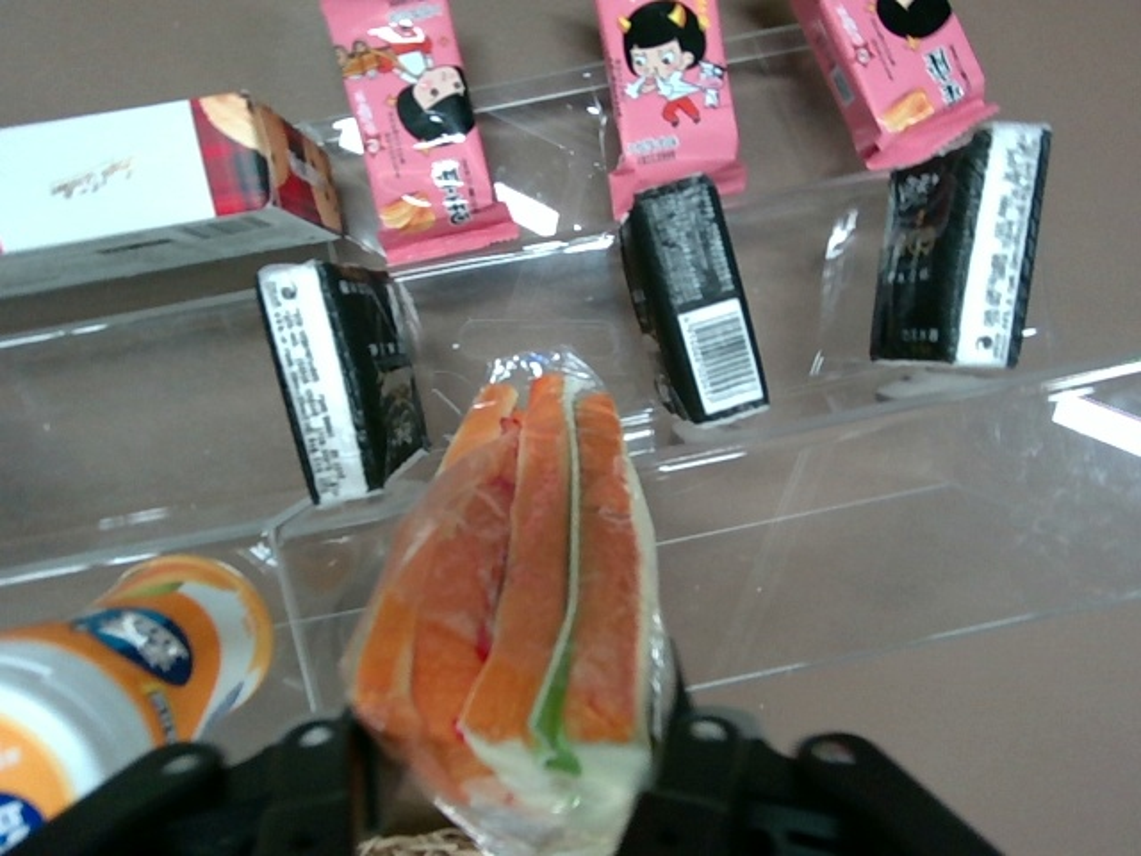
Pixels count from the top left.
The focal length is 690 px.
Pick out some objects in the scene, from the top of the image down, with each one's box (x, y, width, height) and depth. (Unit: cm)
1. pink snack package: [321, 0, 198, 266], 28.0 cm
2. pink snack package: [792, 0, 206, 169], 28.0 cm
3. pink snack package: [595, 0, 150, 221], 27.6 cm
4. clear plastic tray: [0, 29, 1141, 724], 21.9 cm
5. white red box: [0, 93, 342, 205], 23.1 cm
6. black snack package: [870, 123, 182, 244], 21.5 cm
7. black snack package: [620, 175, 148, 248], 21.0 cm
8. black snack package: [259, 260, 169, 245], 20.7 cm
9. orange white bottle: [0, 555, 273, 299], 16.5 cm

